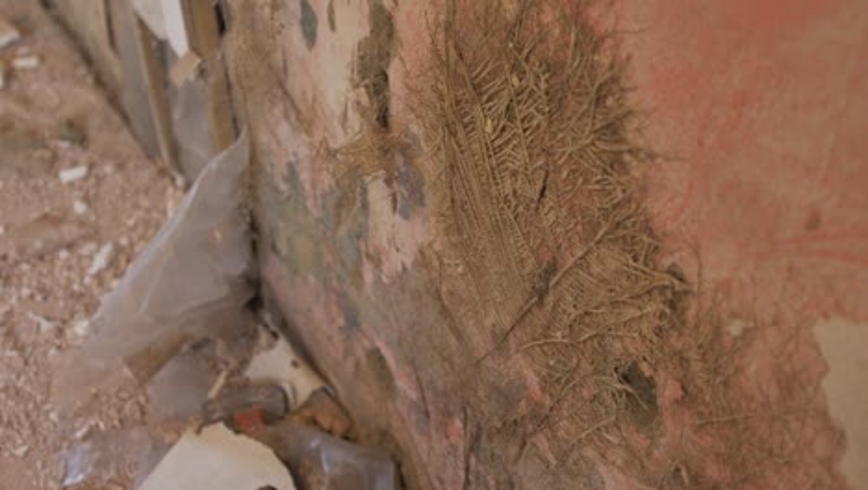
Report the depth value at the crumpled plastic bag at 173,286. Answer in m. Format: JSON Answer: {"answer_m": 1.49}
